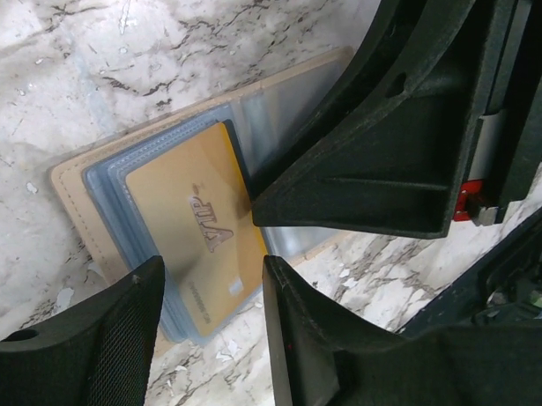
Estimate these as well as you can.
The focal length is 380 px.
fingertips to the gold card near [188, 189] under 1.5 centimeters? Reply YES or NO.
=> NO
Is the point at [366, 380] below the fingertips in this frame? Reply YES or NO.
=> YES
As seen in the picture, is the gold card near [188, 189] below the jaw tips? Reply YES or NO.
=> NO
